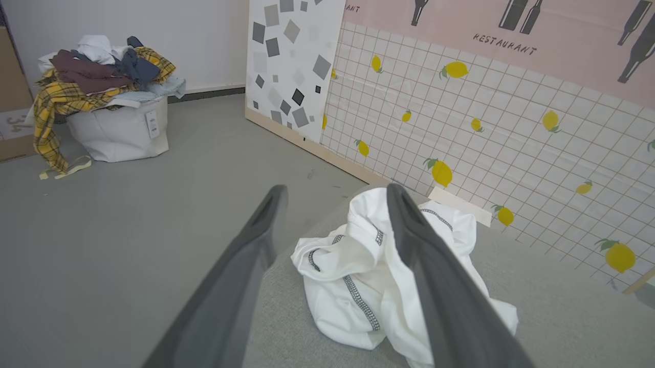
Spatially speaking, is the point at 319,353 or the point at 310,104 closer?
the point at 319,353

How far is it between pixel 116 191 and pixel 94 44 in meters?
0.531

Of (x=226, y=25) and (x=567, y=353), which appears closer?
(x=567, y=353)

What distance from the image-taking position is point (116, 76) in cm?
84.1

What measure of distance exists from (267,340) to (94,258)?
74.6 centimetres

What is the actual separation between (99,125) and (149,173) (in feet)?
0.797

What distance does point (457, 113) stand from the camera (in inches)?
33.88

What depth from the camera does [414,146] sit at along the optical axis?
0.988 meters

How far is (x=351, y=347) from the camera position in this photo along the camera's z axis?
0.830 ft

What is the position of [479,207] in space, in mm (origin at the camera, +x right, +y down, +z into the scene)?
(569, 123, 925)

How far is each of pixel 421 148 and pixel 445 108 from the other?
17.3 cm

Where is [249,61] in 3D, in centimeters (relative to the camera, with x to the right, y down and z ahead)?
(-41.0, -60.3, 132.0)

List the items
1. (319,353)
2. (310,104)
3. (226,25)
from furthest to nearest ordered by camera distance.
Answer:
(226,25), (310,104), (319,353)

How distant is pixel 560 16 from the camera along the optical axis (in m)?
0.633

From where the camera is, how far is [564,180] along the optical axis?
75.1 cm

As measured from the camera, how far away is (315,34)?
104.9 cm

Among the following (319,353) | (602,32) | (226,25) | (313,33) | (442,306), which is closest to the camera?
(442,306)

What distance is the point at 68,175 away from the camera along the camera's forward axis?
936 millimetres

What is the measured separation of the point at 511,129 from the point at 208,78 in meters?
1.731

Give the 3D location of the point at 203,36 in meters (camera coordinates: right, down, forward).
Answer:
(-0.763, -0.851, 1.516)

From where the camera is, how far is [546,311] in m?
0.316

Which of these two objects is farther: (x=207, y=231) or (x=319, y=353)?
(x=207, y=231)

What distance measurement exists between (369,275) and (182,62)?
5.718ft
